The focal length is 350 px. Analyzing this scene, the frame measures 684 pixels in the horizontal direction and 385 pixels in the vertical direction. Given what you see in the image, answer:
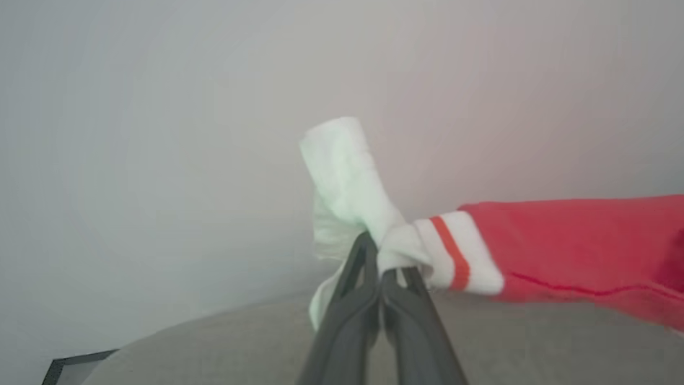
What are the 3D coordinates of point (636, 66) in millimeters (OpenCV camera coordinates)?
(301, -131, 321)

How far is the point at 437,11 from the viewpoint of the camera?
300 millimetres

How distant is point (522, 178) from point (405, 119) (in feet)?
0.601

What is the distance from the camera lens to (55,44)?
1.099 feet

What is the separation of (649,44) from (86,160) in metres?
0.599

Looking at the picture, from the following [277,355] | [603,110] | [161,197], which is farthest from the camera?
[161,197]

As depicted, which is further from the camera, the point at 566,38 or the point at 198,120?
the point at 198,120

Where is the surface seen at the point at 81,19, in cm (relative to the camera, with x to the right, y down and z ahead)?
(-21.7, -14.5, 32.0)

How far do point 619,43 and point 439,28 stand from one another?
181 millimetres

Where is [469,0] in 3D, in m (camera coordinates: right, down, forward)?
(0.109, -0.165, 0.292)

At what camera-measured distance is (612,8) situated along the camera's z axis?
0.286 m

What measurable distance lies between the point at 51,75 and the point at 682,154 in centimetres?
71.3

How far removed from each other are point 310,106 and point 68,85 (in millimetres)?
229

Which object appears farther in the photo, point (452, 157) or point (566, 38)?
point (452, 157)

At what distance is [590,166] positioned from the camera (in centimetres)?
41.4

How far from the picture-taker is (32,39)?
33.1cm

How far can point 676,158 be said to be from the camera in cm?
39.8

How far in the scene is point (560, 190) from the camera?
44.2cm

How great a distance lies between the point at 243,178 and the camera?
43.3cm

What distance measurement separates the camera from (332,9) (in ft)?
0.999

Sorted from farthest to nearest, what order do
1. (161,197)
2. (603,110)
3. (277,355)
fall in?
(161,197)
(603,110)
(277,355)

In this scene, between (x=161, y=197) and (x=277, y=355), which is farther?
(x=161, y=197)

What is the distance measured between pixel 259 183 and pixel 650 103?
458mm
